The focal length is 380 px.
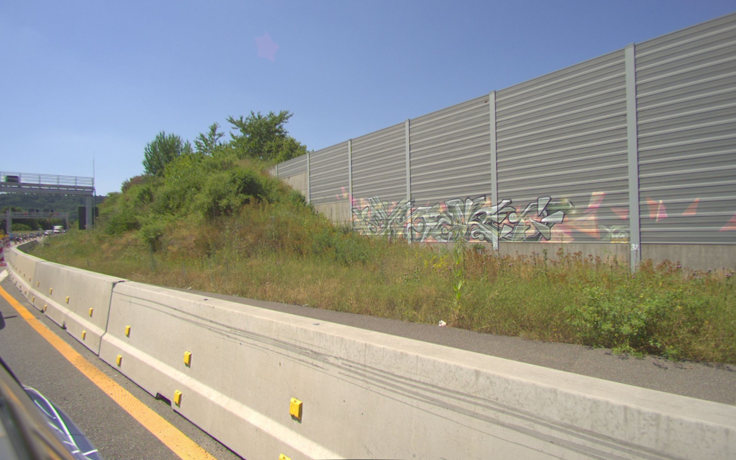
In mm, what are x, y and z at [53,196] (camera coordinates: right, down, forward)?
(-32318, -3279, 39973)

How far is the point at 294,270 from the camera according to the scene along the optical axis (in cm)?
1160

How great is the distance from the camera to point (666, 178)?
9268 mm

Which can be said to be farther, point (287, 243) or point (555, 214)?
point (287, 243)

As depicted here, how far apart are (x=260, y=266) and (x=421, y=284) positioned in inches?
225

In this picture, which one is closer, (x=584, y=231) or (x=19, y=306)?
(x=19, y=306)

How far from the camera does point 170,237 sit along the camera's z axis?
732 inches

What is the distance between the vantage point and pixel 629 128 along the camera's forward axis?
9844 mm

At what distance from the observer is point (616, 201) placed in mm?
10075

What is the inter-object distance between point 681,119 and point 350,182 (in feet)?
42.4

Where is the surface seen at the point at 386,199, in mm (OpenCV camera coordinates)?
(1089, -1275, 17008)

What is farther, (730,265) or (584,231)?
(584,231)

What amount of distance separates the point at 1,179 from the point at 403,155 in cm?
4228

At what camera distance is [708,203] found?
8659 mm

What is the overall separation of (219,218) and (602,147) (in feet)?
49.8

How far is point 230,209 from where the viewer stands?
19036mm

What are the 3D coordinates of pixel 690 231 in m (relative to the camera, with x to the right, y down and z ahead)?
(7.66, 0.06, 8.93)

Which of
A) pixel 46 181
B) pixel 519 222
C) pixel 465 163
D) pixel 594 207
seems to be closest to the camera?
pixel 594 207

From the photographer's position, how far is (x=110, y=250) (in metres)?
21.2

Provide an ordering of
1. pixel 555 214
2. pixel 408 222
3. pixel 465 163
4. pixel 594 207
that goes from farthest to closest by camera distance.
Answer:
pixel 408 222 → pixel 465 163 → pixel 555 214 → pixel 594 207

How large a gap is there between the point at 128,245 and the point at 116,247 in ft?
2.44

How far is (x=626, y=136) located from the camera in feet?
32.5

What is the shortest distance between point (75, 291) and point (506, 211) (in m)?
11.4
